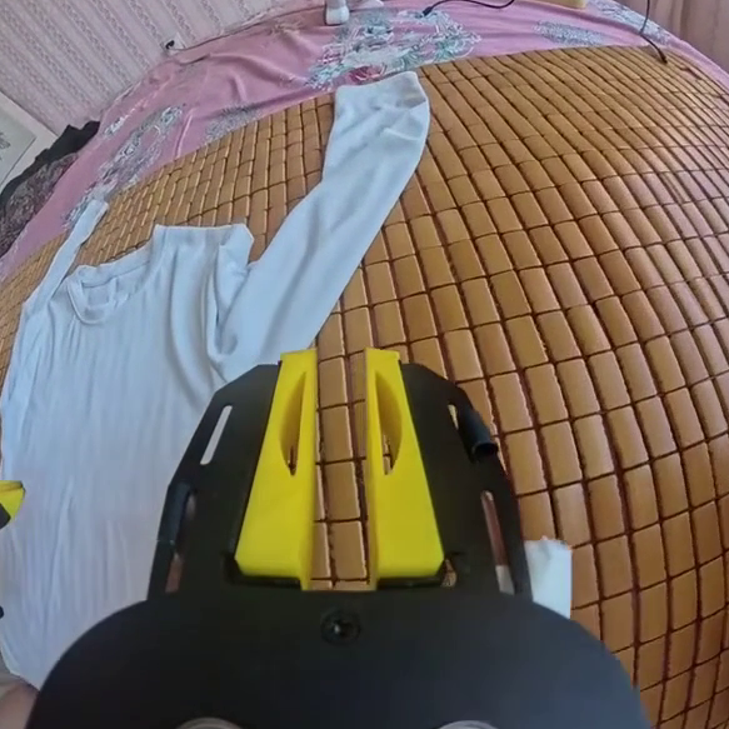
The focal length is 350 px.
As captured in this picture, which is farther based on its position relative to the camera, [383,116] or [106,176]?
[106,176]

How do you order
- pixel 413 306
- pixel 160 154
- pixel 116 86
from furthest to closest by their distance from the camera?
pixel 116 86 → pixel 160 154 → pixel 413 306

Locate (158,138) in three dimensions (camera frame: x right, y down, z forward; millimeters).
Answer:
(-399, -442, 527)

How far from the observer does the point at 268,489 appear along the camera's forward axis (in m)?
0.071

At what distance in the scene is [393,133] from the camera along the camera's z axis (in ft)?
1.006

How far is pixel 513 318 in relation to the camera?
0.219 meters

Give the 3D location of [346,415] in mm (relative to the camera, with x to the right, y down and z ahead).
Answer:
(-11, 33, 225)

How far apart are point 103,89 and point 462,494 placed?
1.823 metres

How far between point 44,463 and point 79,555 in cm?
13.1

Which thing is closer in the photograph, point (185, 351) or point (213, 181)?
point (185, 351)

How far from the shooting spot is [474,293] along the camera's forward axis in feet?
0.763

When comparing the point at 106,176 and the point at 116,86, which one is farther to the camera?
the point at 116,86

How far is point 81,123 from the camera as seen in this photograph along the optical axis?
91.7 centimetres

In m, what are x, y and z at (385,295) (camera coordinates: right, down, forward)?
(0.016, -0.049, 0.250)

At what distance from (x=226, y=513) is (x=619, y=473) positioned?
20.5 centimetres

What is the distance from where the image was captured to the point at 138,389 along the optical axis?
284 millimetres

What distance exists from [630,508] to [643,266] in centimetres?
16.5

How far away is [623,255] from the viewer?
8.31 inches

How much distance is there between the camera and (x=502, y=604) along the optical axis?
48 millimetres

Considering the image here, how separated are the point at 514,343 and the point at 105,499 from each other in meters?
0.355

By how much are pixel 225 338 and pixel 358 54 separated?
20.34 inches

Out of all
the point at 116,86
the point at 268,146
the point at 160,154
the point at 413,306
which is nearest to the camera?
the point at 413,306

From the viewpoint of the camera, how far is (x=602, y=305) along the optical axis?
0.204 metres
